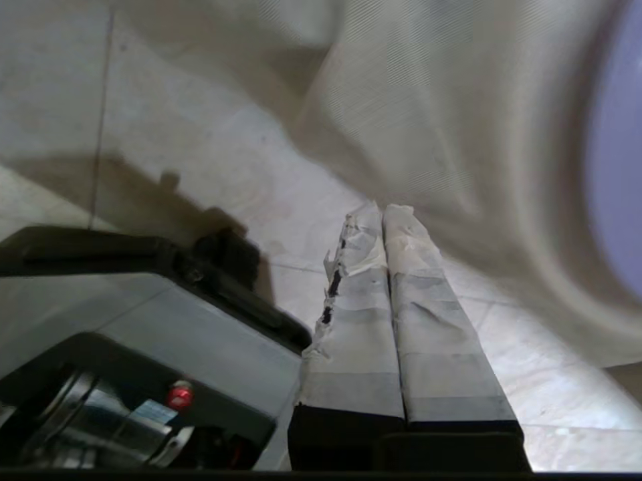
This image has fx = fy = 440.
> Would you say the tiled floor located at (196, 168) lies more than 30cm from where the camera is? Answer yes or no.
yes
> Would you say pixel (53, 209) lies more than 120cm from where the camera is? Answer yes or no.
no
> Would you say pixel (333, 145) lies more than 40cm from where the camera is? Answer yes or no.
no
> Would you say pixel (201, 166) lies more than 140cm from where the camera is? Answer yes or no.
no
> Would you say pixel (242, 127) lies more than 34cm from where the camera is? Answer yes or no.
yes
> Would you say pixel (217, 437) lies more than 31cm from where the camera is? Answer yes or no.
yes
